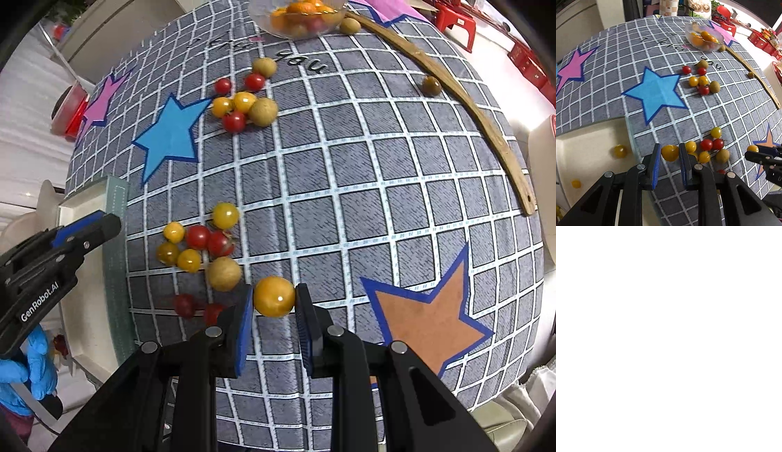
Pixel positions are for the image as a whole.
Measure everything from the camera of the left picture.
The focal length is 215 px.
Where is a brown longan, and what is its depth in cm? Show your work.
Position in the image: (224, 273)
Edge pixels: (212, 261), (234, 286)
Span in the image = √((234 - 212)² + (286 - 261)²) = 33 px
Real span ≈ 2.6 cm
Depth = focal length × real span / span in the image = 215 × 2.6 / 33 = 16.9 cm
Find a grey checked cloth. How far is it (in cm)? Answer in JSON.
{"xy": [347, 173], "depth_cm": 15.8}
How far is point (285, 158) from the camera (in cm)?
17.1
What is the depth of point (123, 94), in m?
0.26
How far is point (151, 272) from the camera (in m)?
0.20
